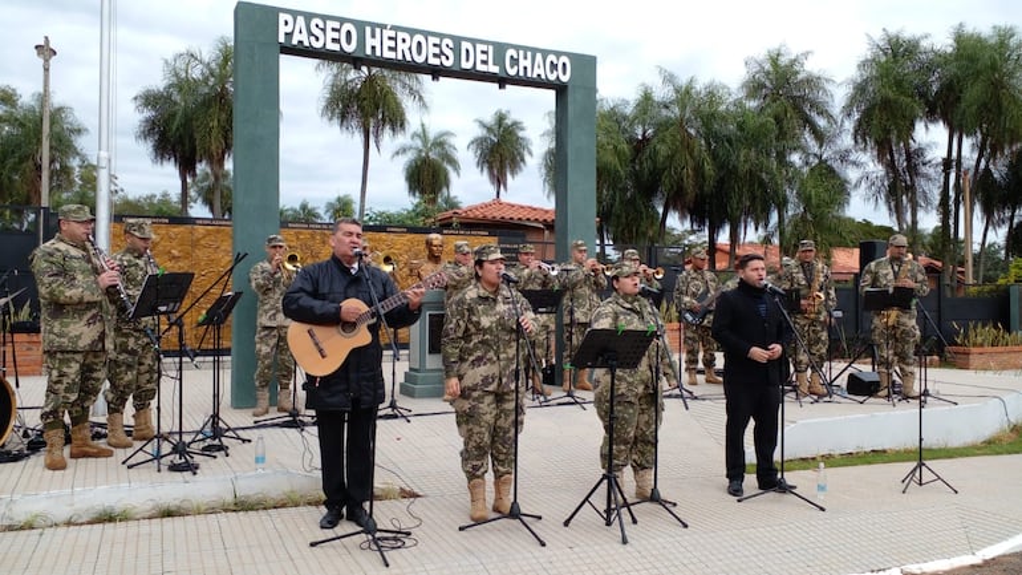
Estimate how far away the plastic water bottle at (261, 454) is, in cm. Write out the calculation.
Endpoints: (260, 434), (260, 471)
Actual span ≈ 32.7 cm
Span in the image = 471 − 434 = 37 px
Focal length ≈ 790 px
Distance = focal length × actual span / span in the image = 790 × 32.7 / 37 = 698.2 cm
